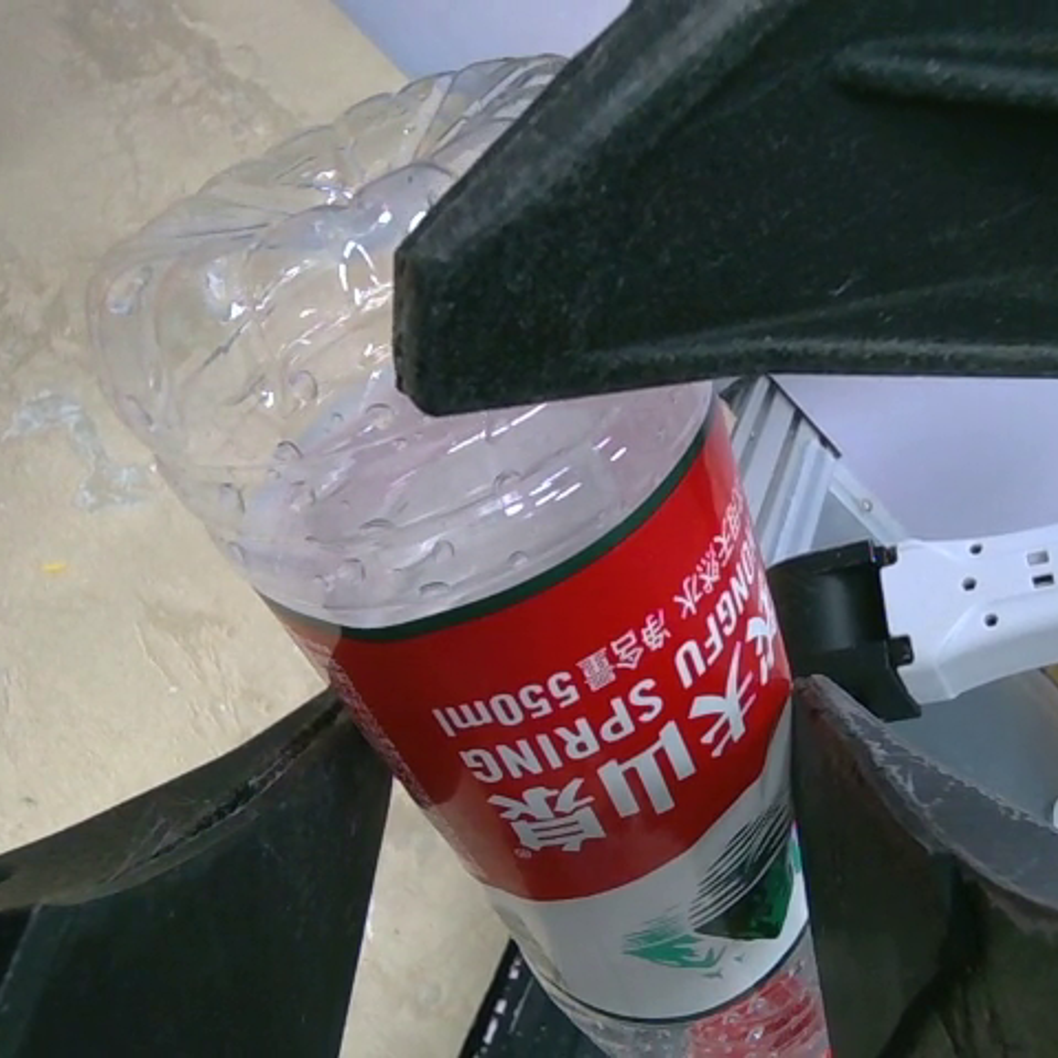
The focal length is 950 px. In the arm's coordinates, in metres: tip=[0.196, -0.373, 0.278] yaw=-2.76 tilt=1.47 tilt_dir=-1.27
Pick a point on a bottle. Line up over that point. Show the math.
Bottle: pixel (499, 560)
Going straight down, the gripper lands at: (592, 692)
Gap right in the image ≈ -0.042 m
Gap up in the image ≈ -0.014 m (measured in the arm's xy plane; from this camera angle, the point appears above the landing spot)
Image right, in the arm's axes = (cos(yaw), sin(yaw)) = (cos(-2.76), sin(-2.76)) = (-0.928, -0.372)
Image up, in the arm's axes = (-sin(yaw), cos(yaw)) = (0.372, -0.928)
Move = gap right · image right + gap up · image up = -0.042 · (-0.928, -0.372) + (-0.014) · (0.372, -0.928) = (0.034, 0.029) m
Goal = tip + move = (0.196, -0.373) + (0.034, 0.029) = (0.230, -0.344) m
Length of the move = √(0.034² + 0.029²) = 0.045 m
Lined up before moving (within 0.02 m)? 0.045 ≥ 0.02, so no
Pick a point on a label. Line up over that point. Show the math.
Label: pixel (569, 710)
Going straight down, the gripper lands at: (592, 692)
Gap right in the image ≈ -0.026 m
Gap up in the image ≈ -0.022 m
Image right, in the arm's axes = (cos(yaw), sin(yaw)) = (cos(-2.76), sin(-2.76)) = (-0.928, -0.372)
Image up, in the arm's axes = (-sin(yaw), cos(yaw)) = (0.372, -0.928)
Move = gap right · image right + gap up · image up = -0.026 · (-0.928, -0.372) + (-0.022) · (0.372, -0.928) = (0.016, 0.030) m
Goal = tip + move = (0.196, -0.373) + (0.016, 0.030) = (0.212, -0.343) m
Length of the move = √(0.016² + 0.030²) = 0.034 m
Lined up before moving (within 0.02 m)? 0.034 ≥ 0.02, so no
